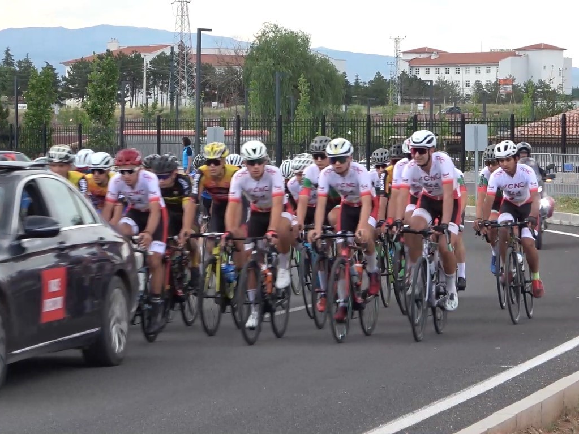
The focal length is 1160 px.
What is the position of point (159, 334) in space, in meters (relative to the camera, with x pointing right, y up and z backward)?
(-1.28, -1.16, -11.50)

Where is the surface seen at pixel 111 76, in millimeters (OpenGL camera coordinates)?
(-9166, 7221, -60076)

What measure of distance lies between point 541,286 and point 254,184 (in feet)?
11.1

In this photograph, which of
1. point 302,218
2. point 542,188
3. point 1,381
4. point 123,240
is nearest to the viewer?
point 1,381

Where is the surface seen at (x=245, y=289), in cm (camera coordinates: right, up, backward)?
(-41, -67, -1072)

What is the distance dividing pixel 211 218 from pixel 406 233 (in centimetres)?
237

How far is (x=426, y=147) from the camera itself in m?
11.6

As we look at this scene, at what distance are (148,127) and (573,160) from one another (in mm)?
22740

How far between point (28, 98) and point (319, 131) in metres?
24.2

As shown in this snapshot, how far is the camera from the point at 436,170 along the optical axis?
39.3ft

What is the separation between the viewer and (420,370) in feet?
30.2

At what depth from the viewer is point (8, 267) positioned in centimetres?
785

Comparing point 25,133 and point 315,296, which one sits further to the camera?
point 25,133

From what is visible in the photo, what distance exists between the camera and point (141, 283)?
35.9 feet

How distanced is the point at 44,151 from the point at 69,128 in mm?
1845

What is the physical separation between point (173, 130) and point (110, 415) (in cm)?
4532

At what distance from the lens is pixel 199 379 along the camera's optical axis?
8.83 meters

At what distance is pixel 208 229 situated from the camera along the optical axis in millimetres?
13498

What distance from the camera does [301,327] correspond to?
39.2 ft

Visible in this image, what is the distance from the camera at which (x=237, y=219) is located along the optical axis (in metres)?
11.4

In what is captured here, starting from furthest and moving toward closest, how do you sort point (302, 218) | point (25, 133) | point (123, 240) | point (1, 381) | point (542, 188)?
point (25, 133), point (542, 188), point (302, 218), point (123, 240), point (1, 381)

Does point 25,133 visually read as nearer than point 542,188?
No

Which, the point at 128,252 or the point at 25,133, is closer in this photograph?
the point at 128,252
